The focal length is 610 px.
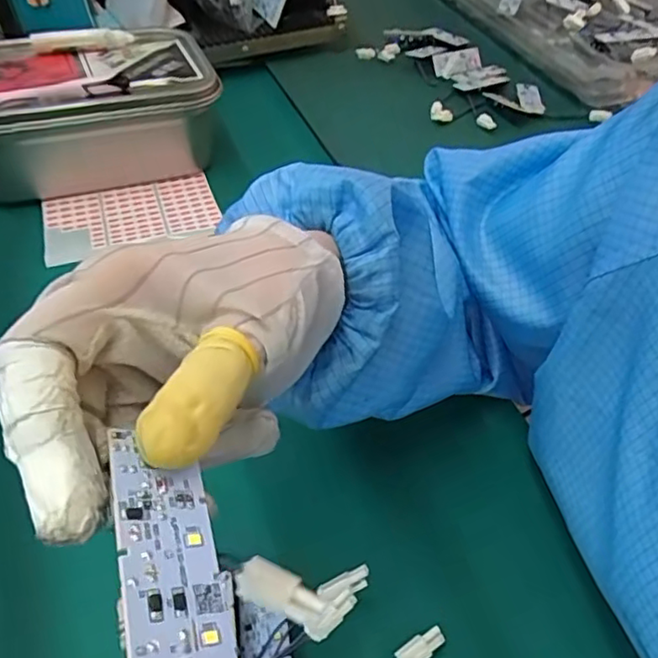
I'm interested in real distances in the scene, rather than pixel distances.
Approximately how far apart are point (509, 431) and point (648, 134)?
195 mm

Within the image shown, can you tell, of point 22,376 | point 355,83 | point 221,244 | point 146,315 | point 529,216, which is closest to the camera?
point 22,376

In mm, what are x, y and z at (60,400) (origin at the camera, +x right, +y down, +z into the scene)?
(-65, 18, 152)

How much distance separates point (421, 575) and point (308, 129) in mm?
482

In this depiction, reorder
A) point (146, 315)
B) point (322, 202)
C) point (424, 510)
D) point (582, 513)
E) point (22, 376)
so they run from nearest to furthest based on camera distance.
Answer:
point (22, 376) → point (146, 315) → point (322, 202) → point (582, 513) → point (424, 510)

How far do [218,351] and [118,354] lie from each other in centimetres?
3.1

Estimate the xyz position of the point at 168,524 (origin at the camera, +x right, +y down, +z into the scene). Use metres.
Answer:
(-0.039, 0.049, 0.151)

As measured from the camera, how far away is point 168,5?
0.751 meters

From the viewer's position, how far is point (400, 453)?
383 millimetres

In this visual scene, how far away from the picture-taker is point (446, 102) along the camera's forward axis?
695mm

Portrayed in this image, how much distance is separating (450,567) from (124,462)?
24.9 centimetres

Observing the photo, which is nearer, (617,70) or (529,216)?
(529,216)

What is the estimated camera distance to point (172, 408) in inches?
6.32

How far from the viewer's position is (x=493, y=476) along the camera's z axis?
0.369 m

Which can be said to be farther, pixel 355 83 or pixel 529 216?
pixel 355 83

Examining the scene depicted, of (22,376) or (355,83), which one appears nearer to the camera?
(22,376)

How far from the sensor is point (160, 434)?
0.156 meters

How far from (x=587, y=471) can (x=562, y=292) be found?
0.091m

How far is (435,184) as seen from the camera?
0.393 m

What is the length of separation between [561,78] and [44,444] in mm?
732

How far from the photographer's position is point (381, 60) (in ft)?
2.553

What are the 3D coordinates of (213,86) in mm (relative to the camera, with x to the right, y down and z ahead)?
(-105, -219, 575)

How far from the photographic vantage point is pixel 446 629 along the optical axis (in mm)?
328
